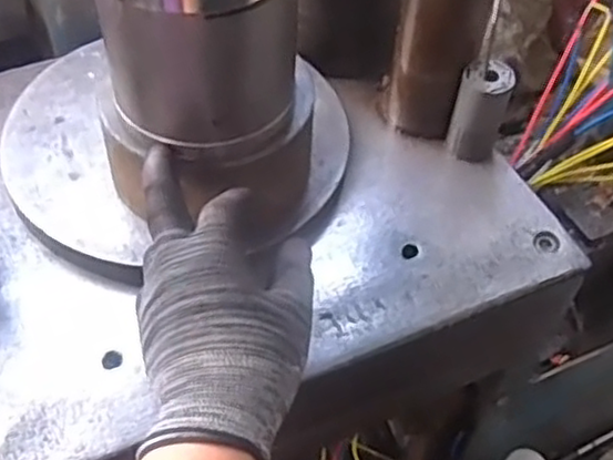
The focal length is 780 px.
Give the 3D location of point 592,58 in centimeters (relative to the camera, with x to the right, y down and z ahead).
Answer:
(26.3, -15.7, 74.1)

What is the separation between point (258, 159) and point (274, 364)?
0.16 m

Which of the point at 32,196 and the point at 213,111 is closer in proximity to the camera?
the point at 213,111

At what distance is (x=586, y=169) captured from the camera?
74.1 cm

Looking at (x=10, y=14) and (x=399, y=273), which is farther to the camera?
(x=10, y=14)

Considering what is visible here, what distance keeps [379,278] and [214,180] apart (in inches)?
5.54

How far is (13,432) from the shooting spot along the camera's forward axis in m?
0.47

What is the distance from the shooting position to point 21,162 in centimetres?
58.0

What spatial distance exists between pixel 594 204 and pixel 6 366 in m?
0.53

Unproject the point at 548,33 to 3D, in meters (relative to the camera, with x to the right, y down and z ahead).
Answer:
(0.260, -0.210, 0.866)

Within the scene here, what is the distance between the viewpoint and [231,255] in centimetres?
42.5

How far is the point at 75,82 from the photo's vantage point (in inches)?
25.44

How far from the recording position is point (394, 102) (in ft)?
2.15

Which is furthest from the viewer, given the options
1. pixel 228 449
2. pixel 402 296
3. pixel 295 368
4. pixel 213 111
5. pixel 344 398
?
pixel 344 398

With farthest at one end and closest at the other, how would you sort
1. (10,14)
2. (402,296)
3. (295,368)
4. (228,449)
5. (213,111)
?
1. (10,14)
2. (402,296)
3. (213,111)
4. (295,368)
5. (228,449)

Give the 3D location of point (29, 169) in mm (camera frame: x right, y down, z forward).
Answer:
(-207, -45, 577)

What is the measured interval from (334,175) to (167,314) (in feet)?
0.72

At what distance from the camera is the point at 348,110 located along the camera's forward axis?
66.4 centimetres

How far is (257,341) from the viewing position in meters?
0.40

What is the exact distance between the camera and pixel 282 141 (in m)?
0.52

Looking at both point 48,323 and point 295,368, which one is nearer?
point 295,368

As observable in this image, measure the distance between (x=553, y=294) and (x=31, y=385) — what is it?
15.86 inches

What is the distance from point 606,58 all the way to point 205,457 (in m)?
0.56
